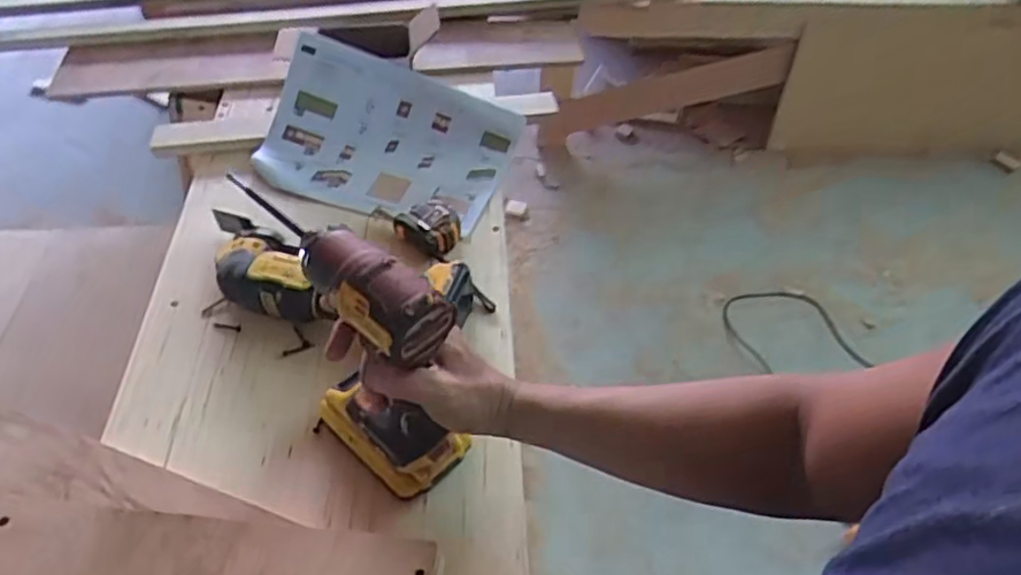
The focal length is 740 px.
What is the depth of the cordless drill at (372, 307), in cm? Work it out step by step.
Opposite edges: (227, 174), (425, 491)
Actual size ≈ 28.7 cm
Size in the image = √((425 - 227)² + (491 - 174)²) = 374 px
Distance from the camera = focal length × actual size / size in the image = 740 × 28.7 / 374 = 56.8 cm
